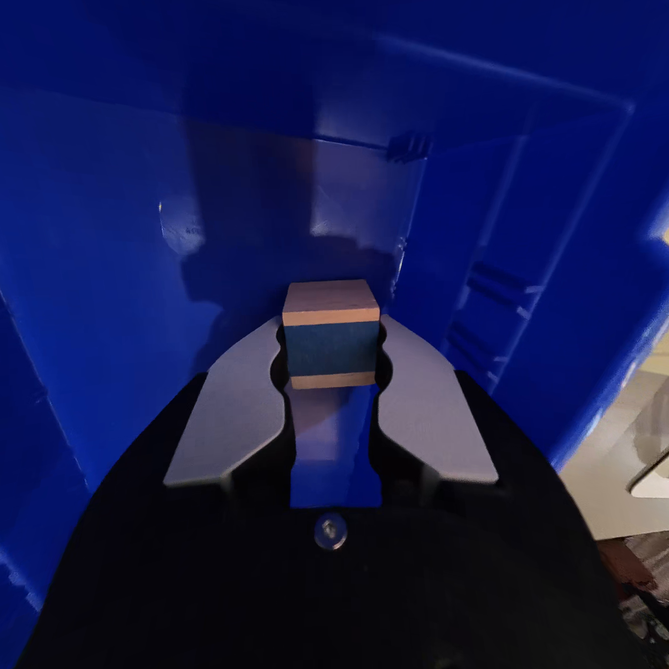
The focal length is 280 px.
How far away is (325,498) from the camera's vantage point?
0.238 m

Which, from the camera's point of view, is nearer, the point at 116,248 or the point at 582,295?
the point at 582,295

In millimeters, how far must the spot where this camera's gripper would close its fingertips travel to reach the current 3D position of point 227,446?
87

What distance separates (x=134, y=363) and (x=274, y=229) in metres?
0.104

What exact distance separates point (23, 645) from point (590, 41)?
0.314 metres

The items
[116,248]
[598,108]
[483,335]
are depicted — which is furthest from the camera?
[116,248]

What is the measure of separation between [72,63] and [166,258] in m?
0.067

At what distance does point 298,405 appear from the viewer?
0.601 feet

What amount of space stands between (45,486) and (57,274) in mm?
120

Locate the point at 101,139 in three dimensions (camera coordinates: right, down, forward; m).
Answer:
(-0.087, -0.073, 0.105)

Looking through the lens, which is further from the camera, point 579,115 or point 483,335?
point 483,335

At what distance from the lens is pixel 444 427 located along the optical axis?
74 mm

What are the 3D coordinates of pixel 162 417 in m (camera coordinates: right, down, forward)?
(-0.047, 0.023, 0.077)

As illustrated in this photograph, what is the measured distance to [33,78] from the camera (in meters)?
0.086

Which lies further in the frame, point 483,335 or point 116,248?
point 116,248

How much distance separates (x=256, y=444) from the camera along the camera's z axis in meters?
0.069

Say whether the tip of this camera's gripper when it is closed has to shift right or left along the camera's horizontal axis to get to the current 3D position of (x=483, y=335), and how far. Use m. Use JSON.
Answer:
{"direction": "right", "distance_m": 0.053}

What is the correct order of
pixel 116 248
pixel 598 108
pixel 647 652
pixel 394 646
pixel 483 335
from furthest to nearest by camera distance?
pixel 647 652 → pixel 116 248 → pixel 483 335 → pixel 598 108 → pixel 394 646

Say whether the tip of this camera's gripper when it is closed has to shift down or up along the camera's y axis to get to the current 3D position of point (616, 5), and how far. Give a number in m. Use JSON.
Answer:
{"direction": "up", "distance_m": 0.036}

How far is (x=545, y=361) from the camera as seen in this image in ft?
0.253

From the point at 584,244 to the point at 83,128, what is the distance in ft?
0.539

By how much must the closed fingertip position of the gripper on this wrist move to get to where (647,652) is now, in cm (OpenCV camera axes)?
(197.3, 200.5, 162.1)

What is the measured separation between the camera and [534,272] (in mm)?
79

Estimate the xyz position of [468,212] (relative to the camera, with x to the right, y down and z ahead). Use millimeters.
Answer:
(48, -44, 102)

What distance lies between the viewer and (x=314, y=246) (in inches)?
5.35

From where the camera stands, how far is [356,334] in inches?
4.56

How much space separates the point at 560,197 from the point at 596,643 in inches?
3.47
